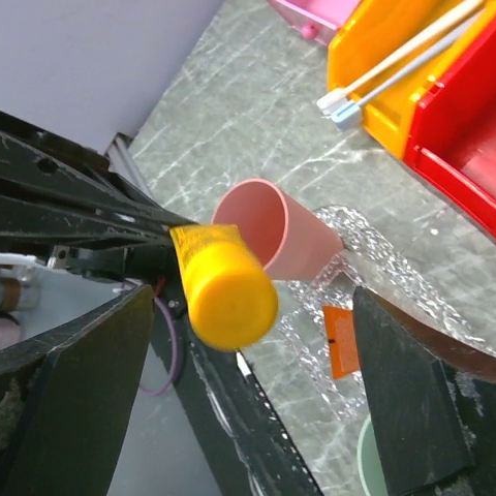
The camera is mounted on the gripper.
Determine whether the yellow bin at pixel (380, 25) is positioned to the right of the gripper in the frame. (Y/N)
Y
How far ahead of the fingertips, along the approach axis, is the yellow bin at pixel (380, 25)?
approx. 13.6 in
